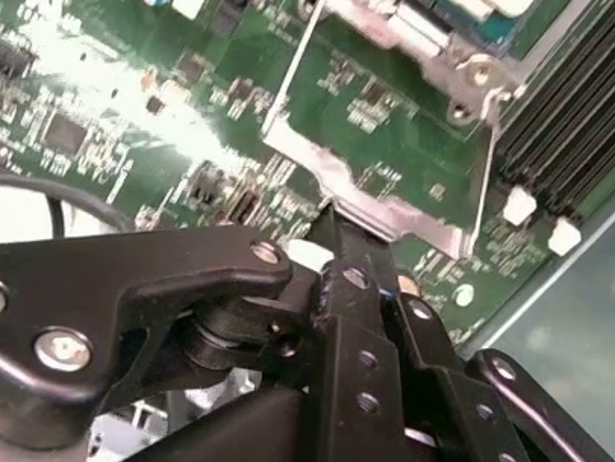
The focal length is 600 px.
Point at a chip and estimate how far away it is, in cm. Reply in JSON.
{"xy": [65, 135], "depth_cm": 18.8}
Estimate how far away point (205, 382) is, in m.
0.107
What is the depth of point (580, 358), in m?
0.187
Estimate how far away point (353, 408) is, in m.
0.080
